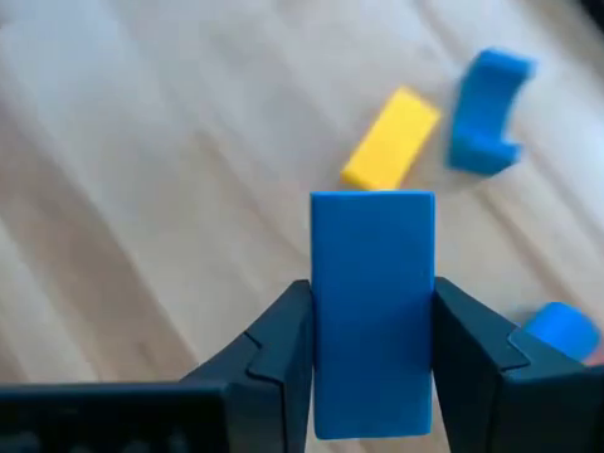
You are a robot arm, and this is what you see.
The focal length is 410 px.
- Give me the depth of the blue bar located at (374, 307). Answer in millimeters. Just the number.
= 96
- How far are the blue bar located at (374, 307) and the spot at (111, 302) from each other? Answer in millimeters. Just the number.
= 169
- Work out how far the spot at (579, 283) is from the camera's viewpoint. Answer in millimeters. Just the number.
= 228
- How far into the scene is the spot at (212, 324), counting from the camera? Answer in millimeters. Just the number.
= 217
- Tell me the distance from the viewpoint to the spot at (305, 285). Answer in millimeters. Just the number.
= 103
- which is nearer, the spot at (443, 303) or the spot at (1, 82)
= spot at (443, 303)
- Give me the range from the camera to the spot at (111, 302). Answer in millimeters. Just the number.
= 217
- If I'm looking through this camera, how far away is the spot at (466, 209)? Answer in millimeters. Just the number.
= 233
